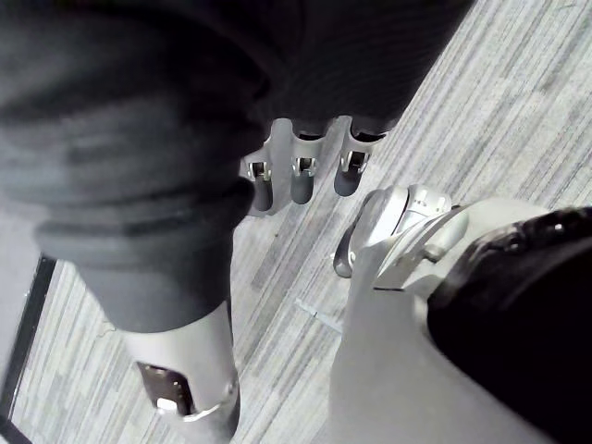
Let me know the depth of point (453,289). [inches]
3.9 inches.

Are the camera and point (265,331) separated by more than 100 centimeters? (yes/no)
No.

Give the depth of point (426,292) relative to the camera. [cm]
10.6 centimeters.

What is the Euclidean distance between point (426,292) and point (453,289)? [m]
0.010 meters.

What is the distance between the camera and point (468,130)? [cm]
53.6 centimeters.

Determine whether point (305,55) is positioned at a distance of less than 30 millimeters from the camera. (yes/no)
No.

